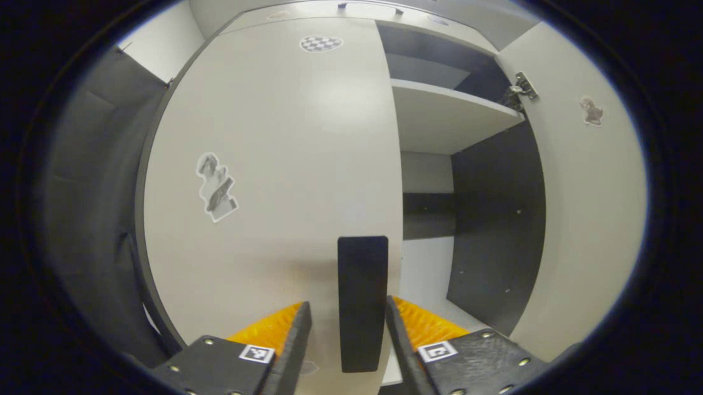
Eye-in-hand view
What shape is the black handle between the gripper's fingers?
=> A tall rectangle
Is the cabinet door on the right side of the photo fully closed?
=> No, it's open.
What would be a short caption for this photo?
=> Gripper at a cabinet door handle
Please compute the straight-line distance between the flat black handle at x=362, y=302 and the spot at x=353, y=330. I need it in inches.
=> 1
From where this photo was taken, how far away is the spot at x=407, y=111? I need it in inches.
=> 10
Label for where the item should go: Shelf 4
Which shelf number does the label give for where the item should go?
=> Shelf 4
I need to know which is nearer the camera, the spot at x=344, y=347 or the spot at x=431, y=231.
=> spot at x=344, y=347
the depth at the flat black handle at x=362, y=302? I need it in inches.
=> 4
